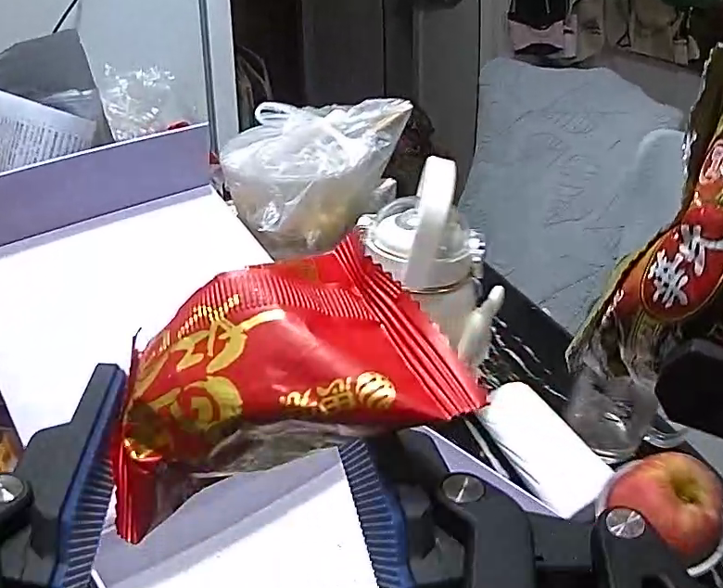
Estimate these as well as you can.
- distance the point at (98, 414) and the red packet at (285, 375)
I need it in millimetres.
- 35 mm
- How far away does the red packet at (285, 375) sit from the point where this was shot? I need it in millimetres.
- 86 mm
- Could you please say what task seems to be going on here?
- The gripper seems to be moving a wrapped packet over or near an open pale box.
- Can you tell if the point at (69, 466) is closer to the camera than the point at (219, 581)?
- Yep
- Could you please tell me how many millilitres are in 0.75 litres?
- 750 millilitres
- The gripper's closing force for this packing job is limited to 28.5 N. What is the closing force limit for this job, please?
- 28.5 N
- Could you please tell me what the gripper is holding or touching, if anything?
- A shiny wrapped packet
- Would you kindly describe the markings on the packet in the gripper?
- It has gold characters and a round gold emblem printed on a red background.
